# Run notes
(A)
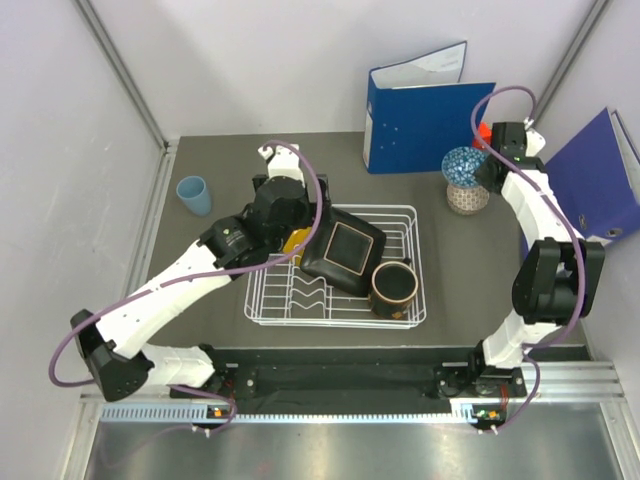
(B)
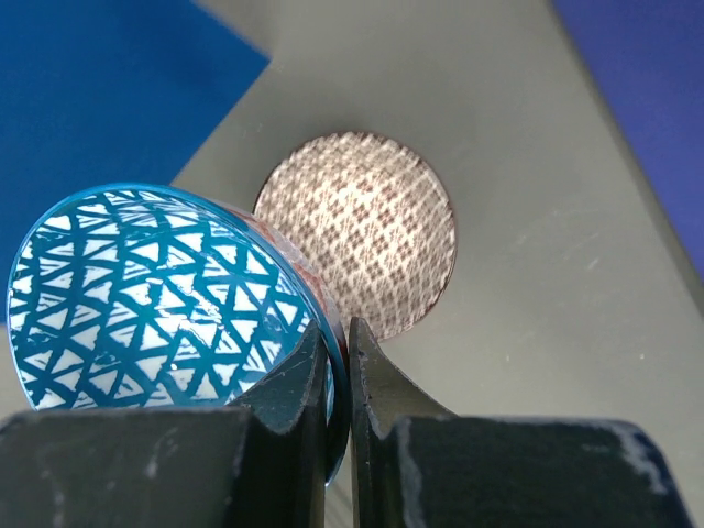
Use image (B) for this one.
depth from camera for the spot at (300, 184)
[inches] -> 9.4
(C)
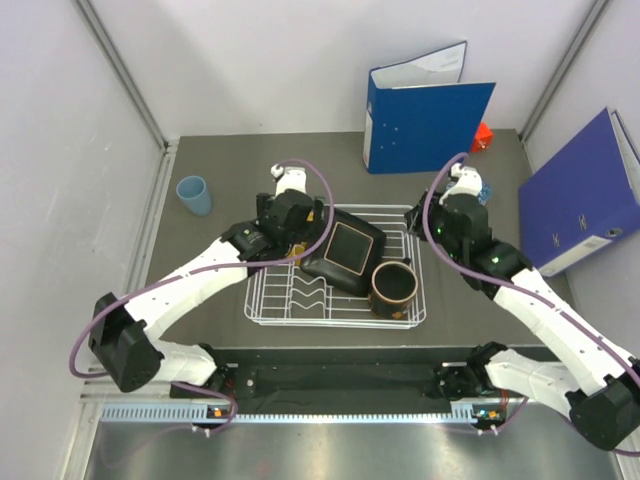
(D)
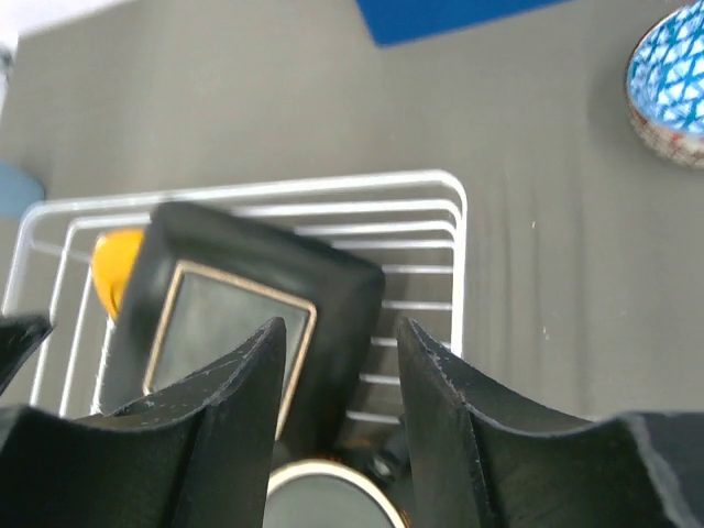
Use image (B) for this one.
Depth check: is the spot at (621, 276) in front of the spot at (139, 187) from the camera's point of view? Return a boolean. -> false
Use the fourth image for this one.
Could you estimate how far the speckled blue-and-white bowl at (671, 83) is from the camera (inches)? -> 11.6
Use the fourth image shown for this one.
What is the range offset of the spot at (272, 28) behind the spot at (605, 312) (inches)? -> 7.1
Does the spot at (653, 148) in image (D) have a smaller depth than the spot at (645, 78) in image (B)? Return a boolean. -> false
